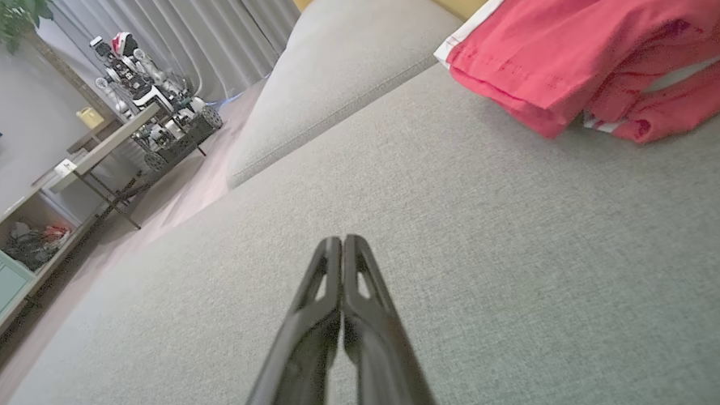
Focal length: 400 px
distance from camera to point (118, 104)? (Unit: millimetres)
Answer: Its depth is about 2821 millimetres.
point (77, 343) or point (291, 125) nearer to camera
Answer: Closer: point (77, 343)
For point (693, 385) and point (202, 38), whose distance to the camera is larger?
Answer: Point (202, 38), by depth.
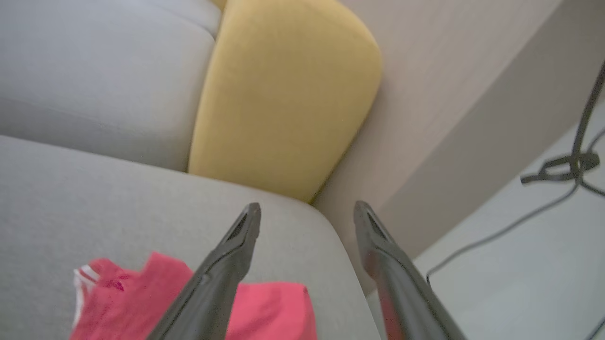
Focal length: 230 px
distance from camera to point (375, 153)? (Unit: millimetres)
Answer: Its depth is about 462 millimetres.
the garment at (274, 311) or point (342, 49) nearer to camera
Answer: Closer: the garment at (274, 311)
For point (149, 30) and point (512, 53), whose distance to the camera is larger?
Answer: Point (149, 30), by depth.
